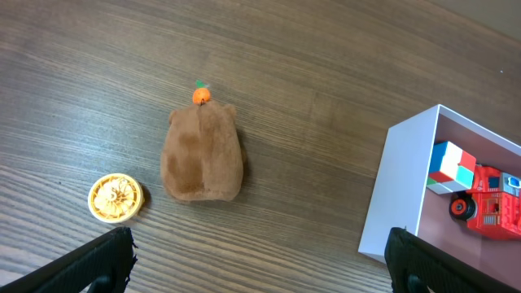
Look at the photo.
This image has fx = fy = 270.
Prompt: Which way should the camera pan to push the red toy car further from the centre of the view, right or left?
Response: Left

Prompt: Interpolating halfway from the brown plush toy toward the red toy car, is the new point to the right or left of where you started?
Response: Right

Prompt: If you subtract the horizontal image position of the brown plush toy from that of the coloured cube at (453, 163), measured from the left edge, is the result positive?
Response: Yes

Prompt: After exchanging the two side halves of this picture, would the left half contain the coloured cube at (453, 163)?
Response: Yes

